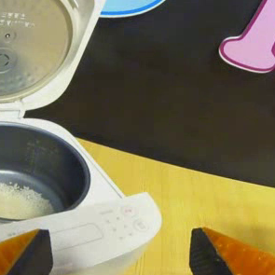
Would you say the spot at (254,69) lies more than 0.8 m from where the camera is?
nope
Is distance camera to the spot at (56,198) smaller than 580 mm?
yep
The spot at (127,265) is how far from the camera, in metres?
Approximately 0.299 m.
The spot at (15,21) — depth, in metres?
Somewhere near 0.327 m.
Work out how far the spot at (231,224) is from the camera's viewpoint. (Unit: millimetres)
601 mm or so.
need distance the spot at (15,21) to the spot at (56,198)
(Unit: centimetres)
Approximately 30.2 cm.
